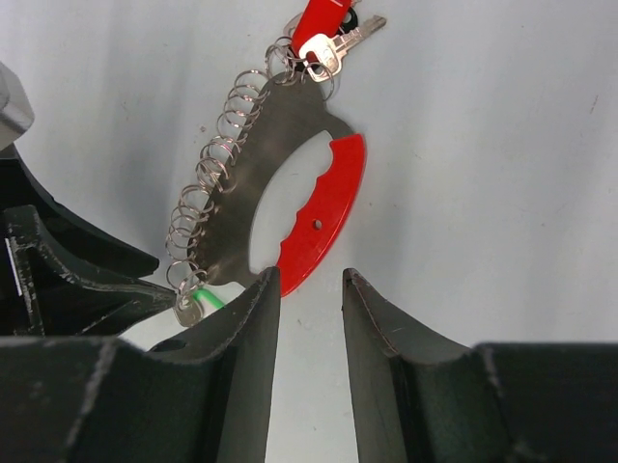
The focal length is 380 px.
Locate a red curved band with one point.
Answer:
(323, 207)

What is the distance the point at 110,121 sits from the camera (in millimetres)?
285

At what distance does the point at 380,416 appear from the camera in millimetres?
67

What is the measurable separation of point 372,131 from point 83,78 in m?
0.231

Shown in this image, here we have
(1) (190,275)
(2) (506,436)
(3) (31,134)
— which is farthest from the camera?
(3) (31,134)

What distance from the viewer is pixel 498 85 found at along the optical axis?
0.674ft

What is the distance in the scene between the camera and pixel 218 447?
66mm

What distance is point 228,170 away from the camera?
0.840 feet

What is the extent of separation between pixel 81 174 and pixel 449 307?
0.943 ft

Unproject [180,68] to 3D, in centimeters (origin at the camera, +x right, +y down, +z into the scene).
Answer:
(-9.4, -11.7, 26.4)

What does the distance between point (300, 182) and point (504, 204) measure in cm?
12.0

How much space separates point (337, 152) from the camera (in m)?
0.230

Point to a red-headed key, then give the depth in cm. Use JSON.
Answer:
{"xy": [323, 24], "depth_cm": 22.4}

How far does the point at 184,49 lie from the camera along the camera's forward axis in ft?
0.861

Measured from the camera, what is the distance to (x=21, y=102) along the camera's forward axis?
13.7 cm

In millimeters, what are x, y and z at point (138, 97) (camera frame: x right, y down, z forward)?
(-129, -100, 276)

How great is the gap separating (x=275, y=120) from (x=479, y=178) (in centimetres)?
13.0

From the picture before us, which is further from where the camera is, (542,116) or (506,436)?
(542,116)

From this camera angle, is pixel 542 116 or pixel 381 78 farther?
pixel 381 78
